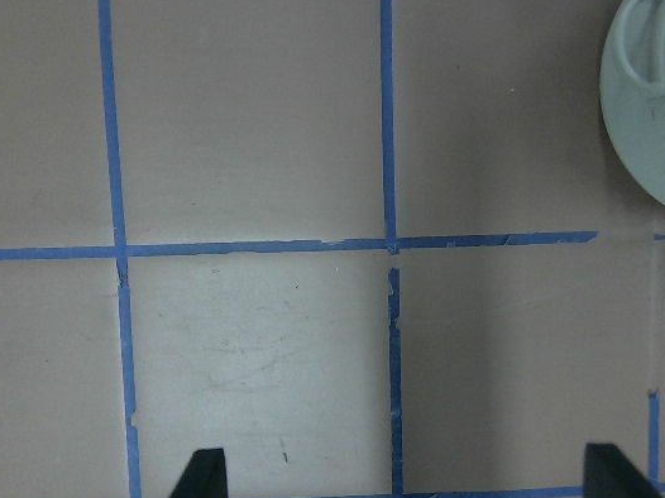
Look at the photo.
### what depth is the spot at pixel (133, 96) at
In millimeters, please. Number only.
511

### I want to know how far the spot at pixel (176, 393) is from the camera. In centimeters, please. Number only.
53.2

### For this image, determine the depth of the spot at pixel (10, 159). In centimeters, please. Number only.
51.8

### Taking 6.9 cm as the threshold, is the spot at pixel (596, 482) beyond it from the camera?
yes

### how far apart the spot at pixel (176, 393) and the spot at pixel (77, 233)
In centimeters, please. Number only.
16.6

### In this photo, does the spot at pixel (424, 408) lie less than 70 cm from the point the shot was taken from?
yes

